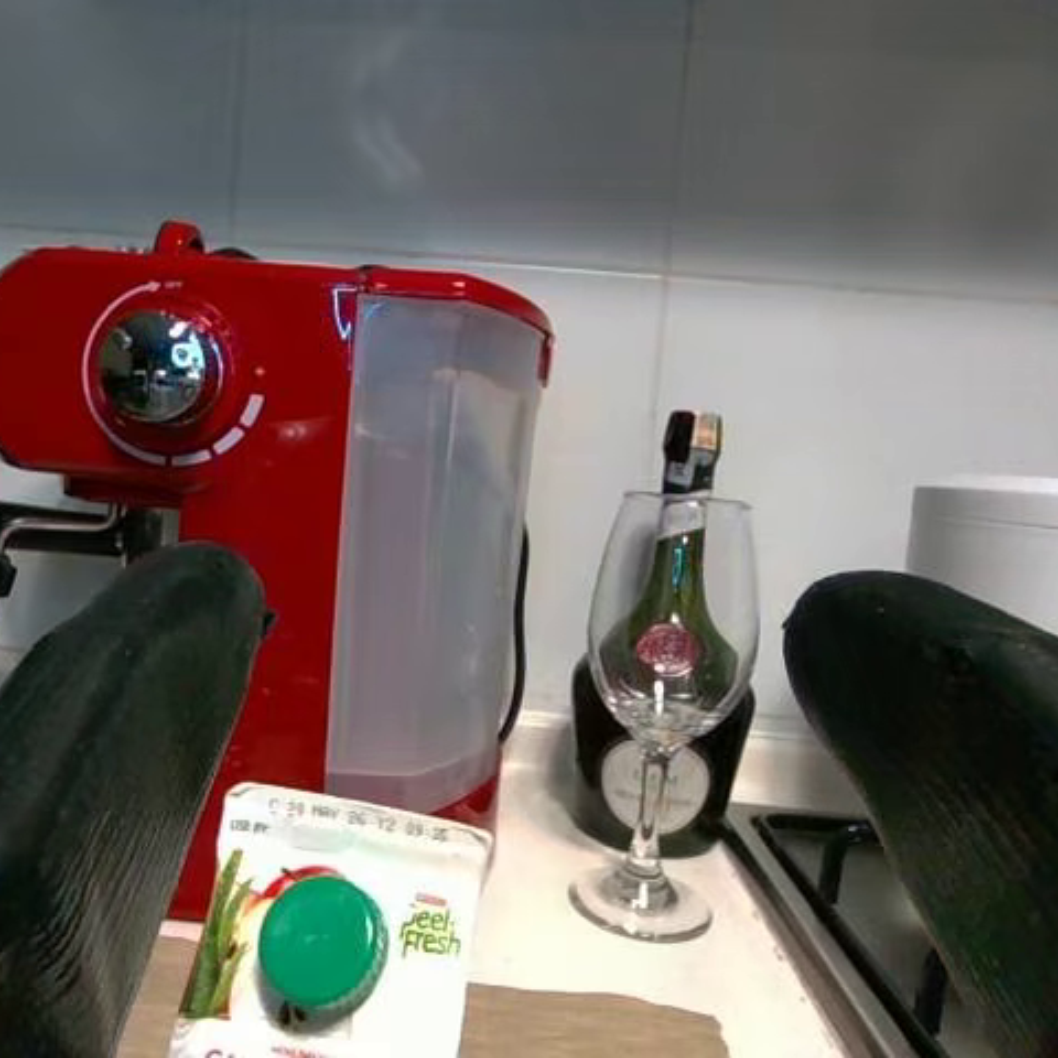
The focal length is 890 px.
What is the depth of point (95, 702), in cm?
6.5
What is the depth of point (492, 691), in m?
0.416
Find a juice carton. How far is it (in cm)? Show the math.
Position in the image: (333, 951)
Endpoints: (207, 919), (466, 961)
Span in pixels = √((466 − 207)² + (961 − 919)²) = 262 px
Real span ≈ 6.3 cm
Distance = focal length × real span / span in pixels = 890 × 6.3 / 262 = 21.4 cm
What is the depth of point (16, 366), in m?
0.359
